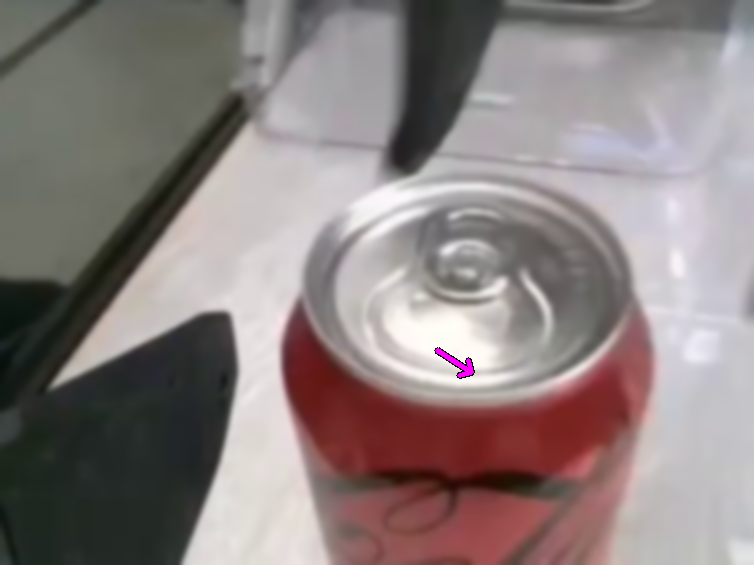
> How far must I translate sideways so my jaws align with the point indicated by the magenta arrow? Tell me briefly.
Roughly 0.006 m to the left.
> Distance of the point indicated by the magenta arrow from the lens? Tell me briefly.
About 0.101 m from the camera.
